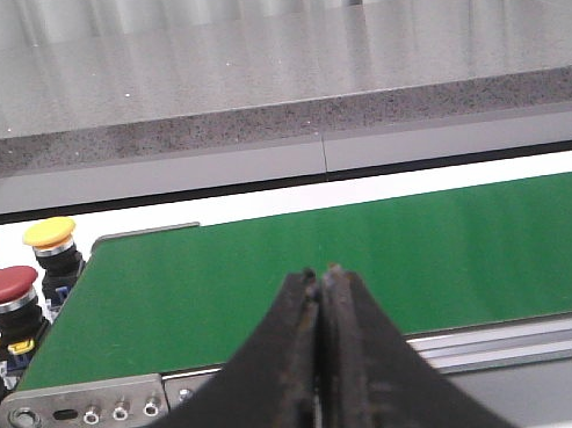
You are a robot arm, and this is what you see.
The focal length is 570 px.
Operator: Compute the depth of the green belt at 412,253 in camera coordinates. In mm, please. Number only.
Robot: 345
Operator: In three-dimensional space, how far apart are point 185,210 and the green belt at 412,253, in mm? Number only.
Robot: 321
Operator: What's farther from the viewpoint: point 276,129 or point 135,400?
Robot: point 276,129
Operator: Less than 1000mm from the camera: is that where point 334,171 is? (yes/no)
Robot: Yes
